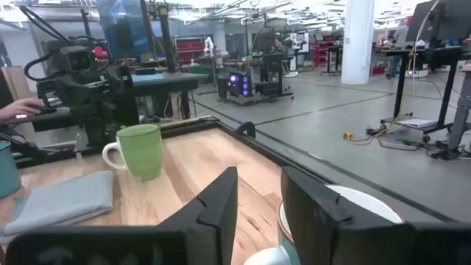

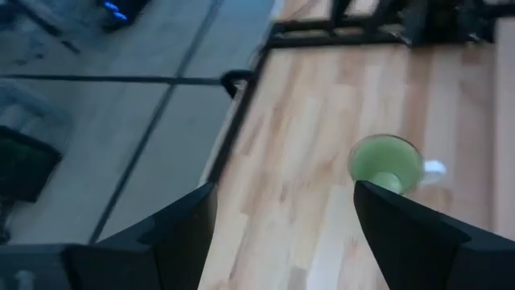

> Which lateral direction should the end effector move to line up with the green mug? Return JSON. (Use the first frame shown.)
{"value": "left"}
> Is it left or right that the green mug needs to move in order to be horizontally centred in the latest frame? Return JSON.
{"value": "left"}
